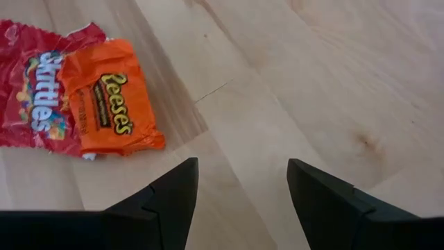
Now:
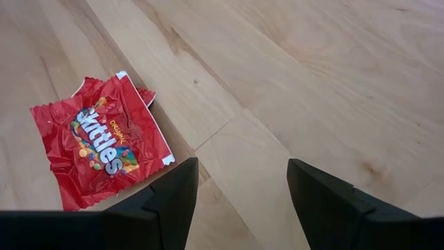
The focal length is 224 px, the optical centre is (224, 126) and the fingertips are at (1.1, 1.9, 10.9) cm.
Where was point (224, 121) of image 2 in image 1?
[229, 77]
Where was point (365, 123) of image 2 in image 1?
[367, 98]
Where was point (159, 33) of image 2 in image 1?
out of view
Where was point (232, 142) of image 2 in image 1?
[235, 99]
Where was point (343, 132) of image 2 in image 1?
[344, 103]
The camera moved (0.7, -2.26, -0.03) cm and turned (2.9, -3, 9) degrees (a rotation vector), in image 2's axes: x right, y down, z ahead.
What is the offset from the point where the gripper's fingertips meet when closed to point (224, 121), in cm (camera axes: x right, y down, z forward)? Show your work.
In image 1: (229, 77)
Lens distortion: small
Corrected for the turn = (229, 77) rotated by (-2.9, 3, -9) degrees = (234, 88)
Shift in y = 88 - 121 = -33 px
Pixels from centre = 88 - 126 = -38 px
Depth = (focal length · move down - pixels from centre · move ahead) / shift = (224 · (-2.26) - (-38) · (-0.03)) / (-33) = (-506.24 - 1.14) / (-33) = -507.38 / (-33) = 15.4 cm
Right of the camera = (x - centre x) · depth / focal length = (224 - 224) · 15.4 / 224 = 0.0 cm
Down from the camera = (y - centre y) · depth / focal length = (121 - 126) · 15.4 / 224 = -0.3 cm
Offset = (right, down, depth) - fingertips = (0.0, -0.3, 15.4) - (1.1, 1.9, 10.9) = (-1.1, -2.2, 4.5) cm
Is that point where the fingertips would close? no
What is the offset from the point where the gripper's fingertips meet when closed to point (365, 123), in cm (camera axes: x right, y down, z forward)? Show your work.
In image 1: (367, 98)
Lens distortion: small
Corrected for the turn = (367, 98) rotated by (-2.9, 3, -9) degrees = (377, 85)
Shift in y = 85 - 123 = -38 px
Pixels from centre = 85 - 126 = -41 px
Depth = (focal length · move down - pixels from centre · move ahead) / shift = (224 · (-2.26) - (-41) · (-0.03)) / (-38) = (-506.24 - 1.23) / (-38) = -507.47 / (-38) = 13.4 cm
Right of the camera ≈ 8.6 cm
Down from the camera ≈ -0.1 cm
Offset = (right, down, depth) - fingertips = (8.6, -0.1, 13.4) - (1.1, 1.9, 10.9) = (7.5, -2.0, 2.5) cm
Is that point where the fingertips would close? no
